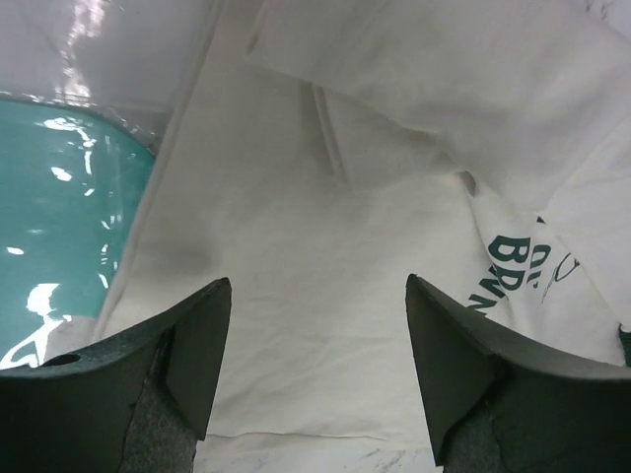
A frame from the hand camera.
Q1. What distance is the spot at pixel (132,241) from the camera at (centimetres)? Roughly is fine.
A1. 15 centimetres.

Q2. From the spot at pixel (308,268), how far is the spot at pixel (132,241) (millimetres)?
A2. 75 millimetres.

